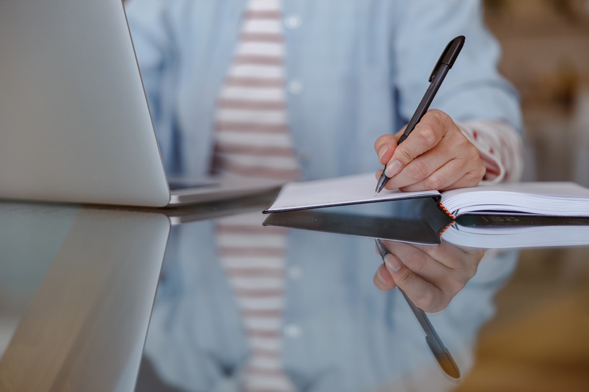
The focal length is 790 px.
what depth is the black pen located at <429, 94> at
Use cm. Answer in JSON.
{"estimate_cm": 59.7}
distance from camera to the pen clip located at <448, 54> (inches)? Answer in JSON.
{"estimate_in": 23.4}
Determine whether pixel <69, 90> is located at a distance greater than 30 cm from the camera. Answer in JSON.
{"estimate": true}
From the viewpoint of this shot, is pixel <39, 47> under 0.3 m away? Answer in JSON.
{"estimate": false}
